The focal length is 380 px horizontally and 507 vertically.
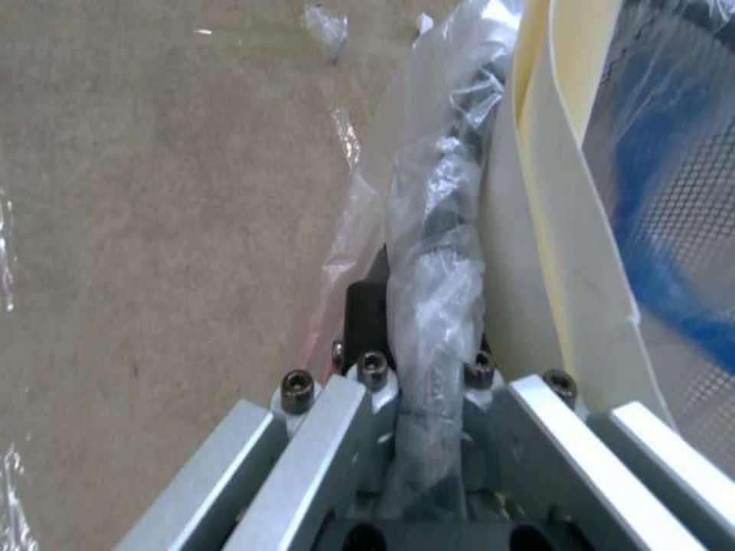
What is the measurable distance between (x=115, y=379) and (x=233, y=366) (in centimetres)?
13.5

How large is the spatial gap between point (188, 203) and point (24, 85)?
24.8cm

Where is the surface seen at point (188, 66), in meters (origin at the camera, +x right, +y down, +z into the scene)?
(-0.314, -0.272, 0.649)

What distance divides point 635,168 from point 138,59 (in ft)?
2.317

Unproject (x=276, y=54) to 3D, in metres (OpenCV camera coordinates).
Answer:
(-0.185, -0.330, 0.747)

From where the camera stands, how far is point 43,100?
1.714 ft

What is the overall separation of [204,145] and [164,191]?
0.095 meters

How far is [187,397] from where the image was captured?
1.530 feet

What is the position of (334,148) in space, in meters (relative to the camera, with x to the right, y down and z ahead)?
(-0.064, -0.181, 0.723)

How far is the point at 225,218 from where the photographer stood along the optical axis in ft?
1.887

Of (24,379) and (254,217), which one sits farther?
(254,217)

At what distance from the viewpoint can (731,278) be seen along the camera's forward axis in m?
0.164

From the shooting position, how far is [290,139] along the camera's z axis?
68.4cm

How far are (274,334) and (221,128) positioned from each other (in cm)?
29.0

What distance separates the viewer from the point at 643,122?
0.162 metres

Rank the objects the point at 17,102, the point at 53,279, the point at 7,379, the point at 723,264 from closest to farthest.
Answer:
the point at 723,264, the point at 7,379, the point at 53,279, the point at 17,102

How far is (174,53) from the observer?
645mm

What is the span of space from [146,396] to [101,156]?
275 mm

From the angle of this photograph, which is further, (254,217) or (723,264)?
(254,217)

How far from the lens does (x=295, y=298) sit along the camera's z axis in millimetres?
577

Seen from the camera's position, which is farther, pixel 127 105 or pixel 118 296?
pixel 127 105

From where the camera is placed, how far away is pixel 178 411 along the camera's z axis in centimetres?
45.7

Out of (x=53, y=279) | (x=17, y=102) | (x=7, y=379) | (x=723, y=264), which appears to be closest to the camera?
(x=723, y=264)
